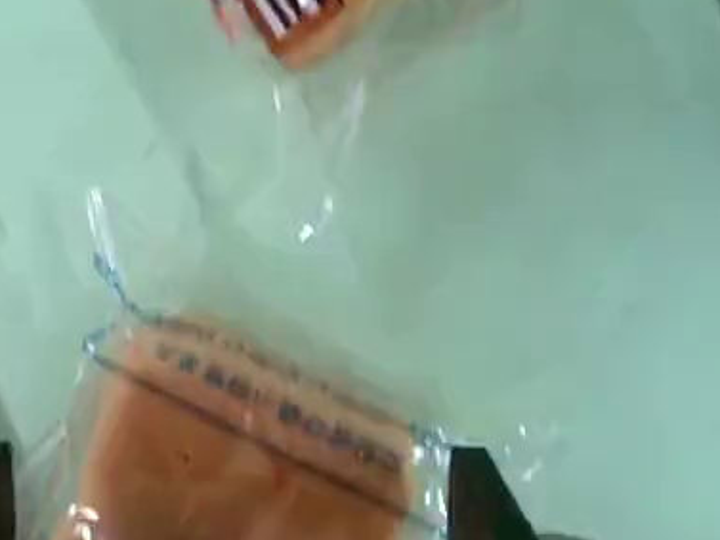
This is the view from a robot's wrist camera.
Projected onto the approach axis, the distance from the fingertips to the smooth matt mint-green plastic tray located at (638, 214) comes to 46mm.
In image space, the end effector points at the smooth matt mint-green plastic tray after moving up.
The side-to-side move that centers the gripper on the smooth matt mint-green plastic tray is 103mm right.
